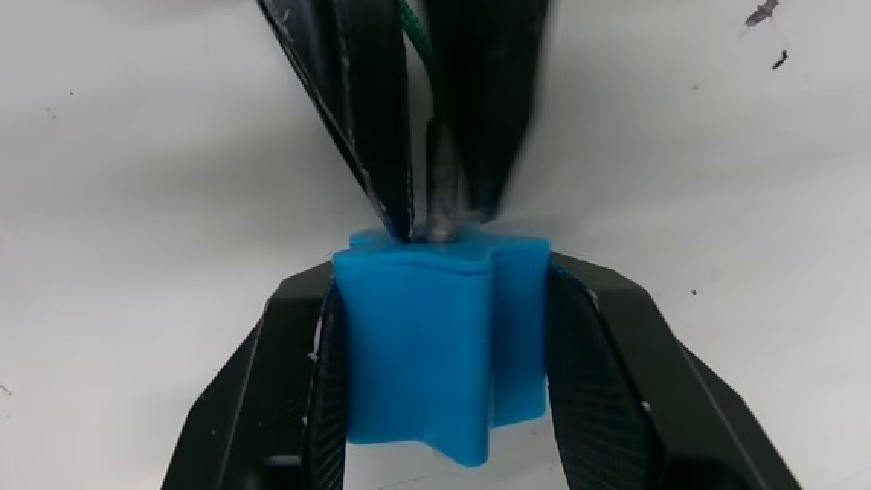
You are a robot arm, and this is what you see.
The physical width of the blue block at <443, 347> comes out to 0.029m.
